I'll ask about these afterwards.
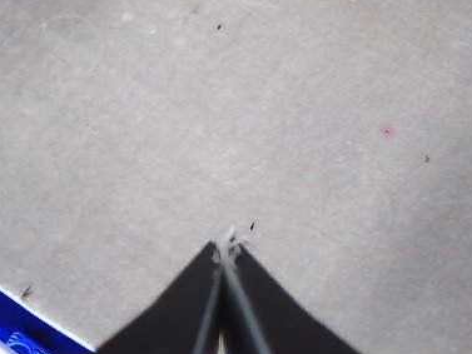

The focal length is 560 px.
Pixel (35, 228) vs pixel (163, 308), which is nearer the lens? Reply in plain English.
Closer: pixel (163, 308)

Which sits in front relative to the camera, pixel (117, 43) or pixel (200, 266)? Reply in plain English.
Looks like pixel (200, 266).

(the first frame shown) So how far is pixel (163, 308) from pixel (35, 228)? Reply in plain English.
I'd say 33.1cm.

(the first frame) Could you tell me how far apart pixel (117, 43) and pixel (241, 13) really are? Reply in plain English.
Roughly 10.4cm.

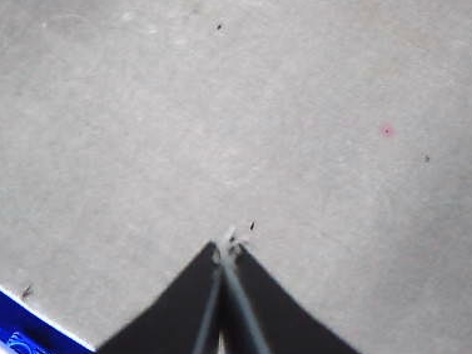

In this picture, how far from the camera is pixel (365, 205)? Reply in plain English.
Depth: 42.7cm.

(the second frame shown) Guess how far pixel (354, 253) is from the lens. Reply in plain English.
41.7cm or so.

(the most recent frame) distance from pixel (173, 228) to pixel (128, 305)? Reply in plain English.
My estimate is 6.1cm.

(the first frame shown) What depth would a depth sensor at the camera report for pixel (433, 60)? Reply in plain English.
46.3cm from the camera.

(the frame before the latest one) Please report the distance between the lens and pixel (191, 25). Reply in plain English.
The depth is 45.1cm.

